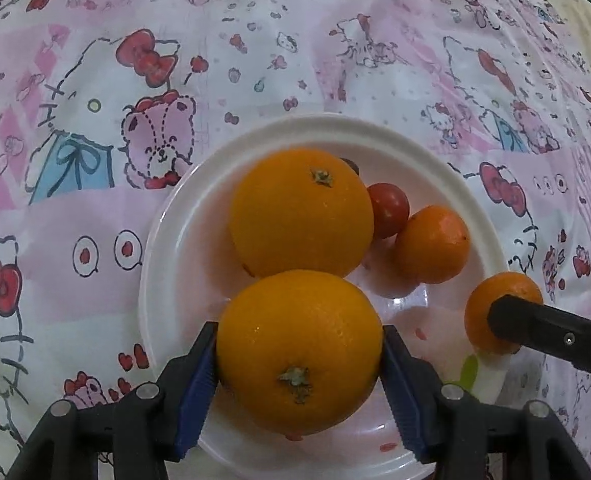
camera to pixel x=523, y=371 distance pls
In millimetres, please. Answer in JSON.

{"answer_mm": 158}

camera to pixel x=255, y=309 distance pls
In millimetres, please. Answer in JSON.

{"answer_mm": 96}

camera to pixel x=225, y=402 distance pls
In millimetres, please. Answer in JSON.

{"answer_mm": 117}

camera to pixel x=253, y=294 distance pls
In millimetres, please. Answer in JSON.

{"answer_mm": 101}

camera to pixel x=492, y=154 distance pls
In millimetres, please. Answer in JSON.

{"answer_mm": 202}

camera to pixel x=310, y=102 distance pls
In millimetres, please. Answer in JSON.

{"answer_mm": 177}

